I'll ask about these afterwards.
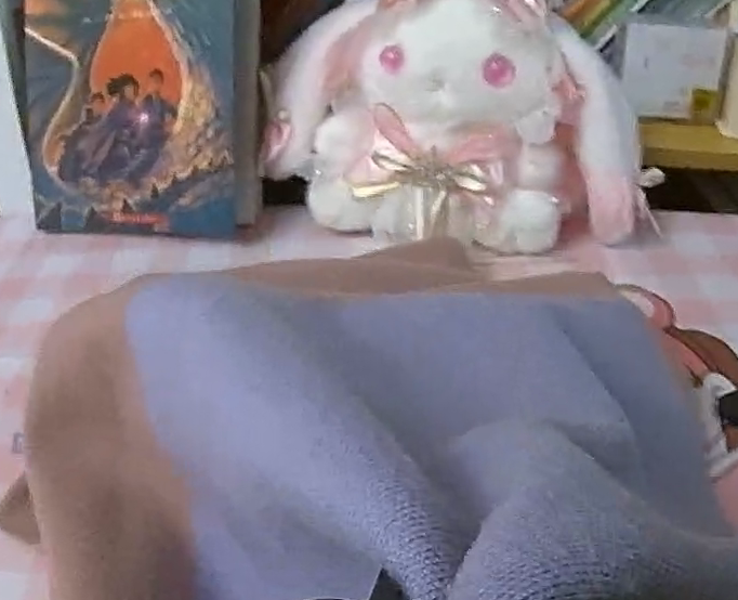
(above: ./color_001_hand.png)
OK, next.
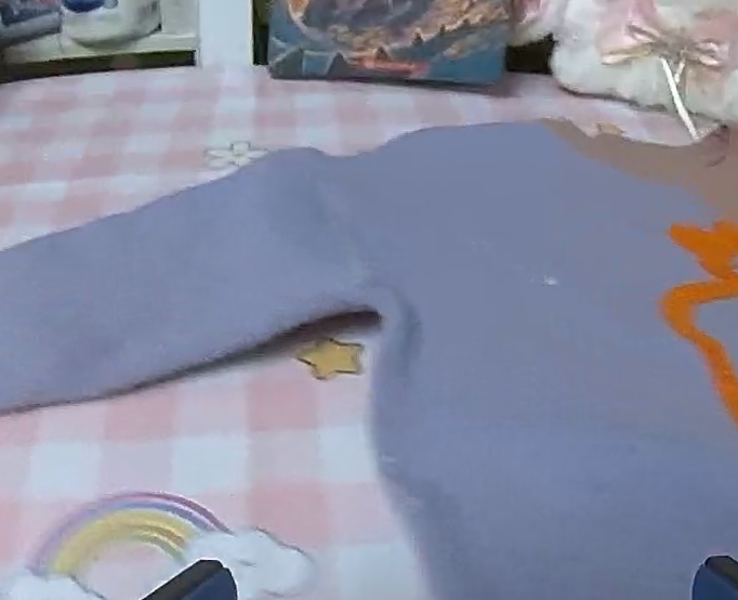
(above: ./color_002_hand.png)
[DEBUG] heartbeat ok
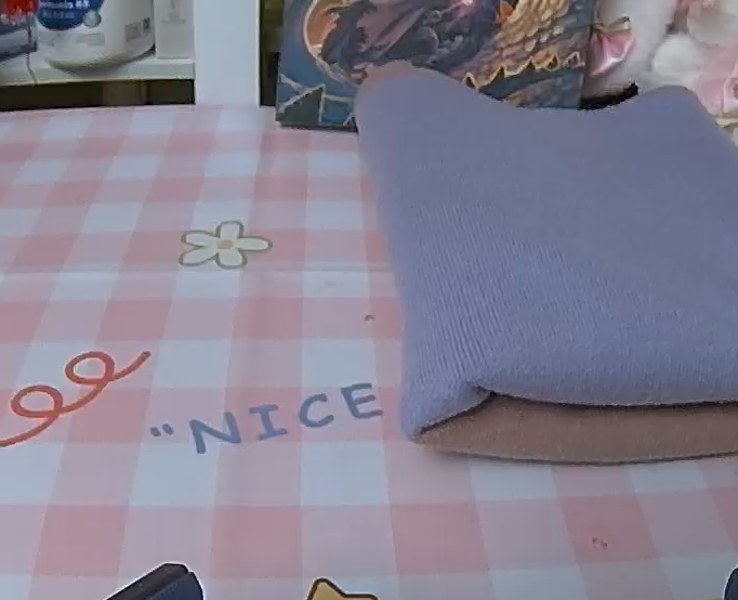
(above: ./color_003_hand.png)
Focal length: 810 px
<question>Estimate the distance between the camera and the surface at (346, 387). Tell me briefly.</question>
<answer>Somewhere near 27.4 cm.</answer>
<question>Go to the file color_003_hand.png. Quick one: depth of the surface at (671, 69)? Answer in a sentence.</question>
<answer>That's 41.0 cm.</answer>
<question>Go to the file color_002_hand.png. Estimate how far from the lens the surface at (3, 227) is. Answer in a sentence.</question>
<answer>The surface at (3, 227) sits about 38.9 cm away.</answer>
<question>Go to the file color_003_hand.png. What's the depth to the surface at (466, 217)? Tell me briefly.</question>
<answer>About 25.6 cm.</answer>
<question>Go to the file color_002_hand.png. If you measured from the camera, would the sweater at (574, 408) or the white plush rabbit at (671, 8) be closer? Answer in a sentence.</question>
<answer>I'd say the sweater.</answer>
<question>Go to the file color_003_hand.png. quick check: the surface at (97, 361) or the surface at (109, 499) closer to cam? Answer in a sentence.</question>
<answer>The surface at (109, 499) is the nearer one.</answer>
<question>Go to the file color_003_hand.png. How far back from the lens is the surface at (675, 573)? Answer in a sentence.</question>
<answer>That's 21.3 cm.</answer>
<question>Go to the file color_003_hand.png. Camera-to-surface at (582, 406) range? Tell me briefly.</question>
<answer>Depth: 23.4 cm.</answer>
